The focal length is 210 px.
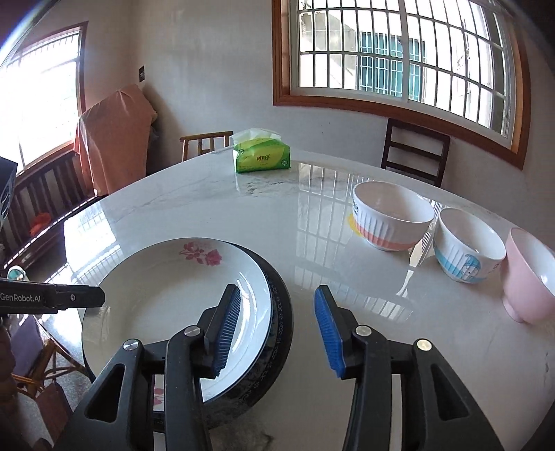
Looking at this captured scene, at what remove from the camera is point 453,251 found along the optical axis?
0.576 feet

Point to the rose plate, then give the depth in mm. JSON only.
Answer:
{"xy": [173, 298], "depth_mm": 182}

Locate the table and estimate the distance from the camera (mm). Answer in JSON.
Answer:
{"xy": [312, 215], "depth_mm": 328}

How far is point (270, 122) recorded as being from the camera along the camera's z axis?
123.5 centimetres

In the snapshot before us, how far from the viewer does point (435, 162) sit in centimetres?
81.4

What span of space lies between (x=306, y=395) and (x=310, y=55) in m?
1.598

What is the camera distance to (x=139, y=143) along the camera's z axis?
1641mm

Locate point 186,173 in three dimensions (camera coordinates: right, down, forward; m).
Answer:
(-0.240, -0.166, 0.519)

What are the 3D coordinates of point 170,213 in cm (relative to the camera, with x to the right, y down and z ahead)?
(-18.7, -3.9, 34.3)

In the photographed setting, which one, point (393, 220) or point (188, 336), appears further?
point (393, 220)

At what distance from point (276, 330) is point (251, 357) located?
0.028 m

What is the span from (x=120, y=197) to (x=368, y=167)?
0.666 meters

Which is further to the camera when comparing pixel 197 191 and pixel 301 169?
pixel 301 169

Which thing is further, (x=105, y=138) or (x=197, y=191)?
(x=105, y=138)

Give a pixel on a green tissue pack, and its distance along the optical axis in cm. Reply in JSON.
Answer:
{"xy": [262, 156], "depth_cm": 47.3}

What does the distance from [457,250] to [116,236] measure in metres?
0.487

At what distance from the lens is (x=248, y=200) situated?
1.223 ft

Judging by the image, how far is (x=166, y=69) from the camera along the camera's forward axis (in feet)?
4.574

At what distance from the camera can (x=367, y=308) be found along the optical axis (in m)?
0.187

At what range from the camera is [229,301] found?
0.098 m
